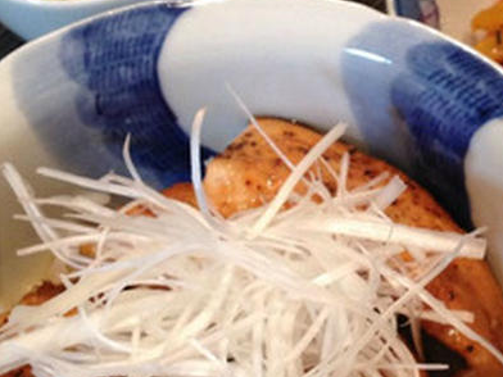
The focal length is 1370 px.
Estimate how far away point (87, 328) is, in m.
0.228
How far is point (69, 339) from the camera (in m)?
0.229
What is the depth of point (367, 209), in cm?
24.5
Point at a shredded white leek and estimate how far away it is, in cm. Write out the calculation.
Location: (238, 322)
Edge pixels: (18, 307), (476, 337)
Apparent span = sqrt((476 - 18)**2 + (337 - 307)**2) = 459 px
True span ~ 7.7 cm
Depth = focal length * true span / apparent span = 1370 * 7.7 / 459 = 23.0 cm
